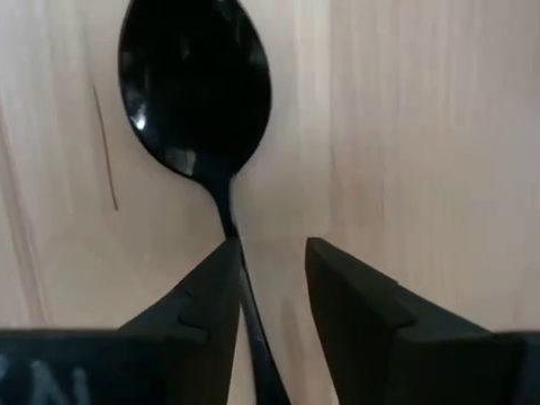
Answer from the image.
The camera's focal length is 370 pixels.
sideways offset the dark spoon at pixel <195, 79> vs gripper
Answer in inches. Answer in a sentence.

With respect to the gripper tips, the lateral displacement of the dark spoon at pixel <195, 79> is 0.9 in to the left.

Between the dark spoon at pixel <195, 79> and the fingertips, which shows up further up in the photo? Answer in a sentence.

In the photo, the dark spoon at pixel <195, 79> appears further up.

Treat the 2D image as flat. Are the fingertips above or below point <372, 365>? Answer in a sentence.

The fingertips appear above point <372, 365> in the 2D image.

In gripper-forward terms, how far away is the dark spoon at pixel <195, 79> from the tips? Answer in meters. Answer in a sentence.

Measured along the approach axis, the fingertips are short of the dark spoon at pixel <195, 79> by 0.012 m.

